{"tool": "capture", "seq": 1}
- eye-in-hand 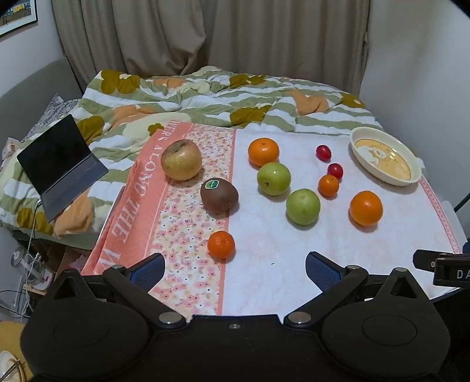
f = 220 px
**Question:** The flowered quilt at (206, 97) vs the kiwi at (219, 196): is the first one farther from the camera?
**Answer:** yes

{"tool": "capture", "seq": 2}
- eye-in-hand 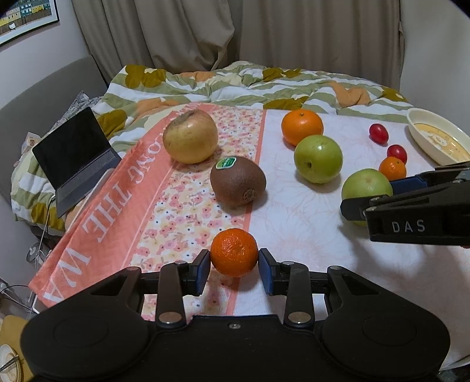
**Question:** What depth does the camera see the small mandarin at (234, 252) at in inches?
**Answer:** roughly 6.1 inches

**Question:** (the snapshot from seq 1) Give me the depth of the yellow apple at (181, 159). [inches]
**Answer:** roughly 13.5 inches

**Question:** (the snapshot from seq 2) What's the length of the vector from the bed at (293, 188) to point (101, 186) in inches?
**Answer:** roughly 8.8 inches

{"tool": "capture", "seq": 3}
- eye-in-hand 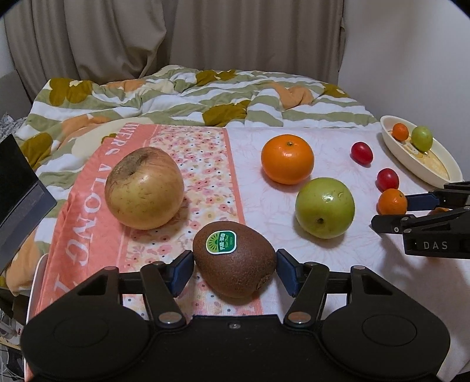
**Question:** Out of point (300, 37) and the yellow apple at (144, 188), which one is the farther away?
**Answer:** point (300, 37)

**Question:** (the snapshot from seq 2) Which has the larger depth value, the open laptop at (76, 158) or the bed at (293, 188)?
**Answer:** the open laptop

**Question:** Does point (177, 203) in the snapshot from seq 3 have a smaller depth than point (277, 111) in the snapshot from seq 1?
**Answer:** yes

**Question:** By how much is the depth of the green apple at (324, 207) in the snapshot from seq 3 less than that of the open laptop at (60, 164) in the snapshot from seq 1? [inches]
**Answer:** 20.1 inches

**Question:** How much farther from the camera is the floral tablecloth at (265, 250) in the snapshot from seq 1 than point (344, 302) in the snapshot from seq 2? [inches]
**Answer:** 9.1 inches

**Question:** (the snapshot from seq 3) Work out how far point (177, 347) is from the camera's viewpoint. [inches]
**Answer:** roughly 1.9 inches

